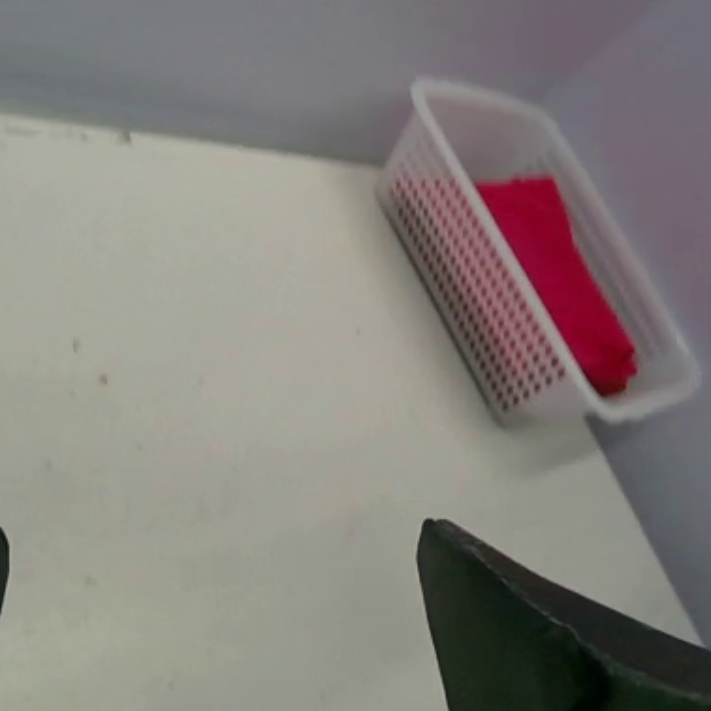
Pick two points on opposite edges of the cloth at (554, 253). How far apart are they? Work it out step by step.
True size ≈ 24.4 cm
Edges: (513, 180), (627, 379)
Size in pixels = sqrt((627 - 513)^2 + (379 - 180)^2) = 229 px
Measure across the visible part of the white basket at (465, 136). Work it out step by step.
True size ≈ 34.0 cm
Edges: (431, 82), (612, 420)
Size in pixels = sqrt((612 - 431)^2 + (420 - 82)^2) = 383 px
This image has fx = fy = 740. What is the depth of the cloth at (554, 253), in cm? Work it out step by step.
Depth = focal length * true size / size in pixels = 740 * 24.4 / 229 = 78.8 cm
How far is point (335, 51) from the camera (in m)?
0.612
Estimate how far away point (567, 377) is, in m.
0.576
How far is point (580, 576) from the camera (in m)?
0.635
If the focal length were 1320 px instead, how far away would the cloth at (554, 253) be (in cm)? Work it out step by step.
Depth = focal length * true size / size in pixels = 1320 * 24.4 / 229 = 140.6 cm
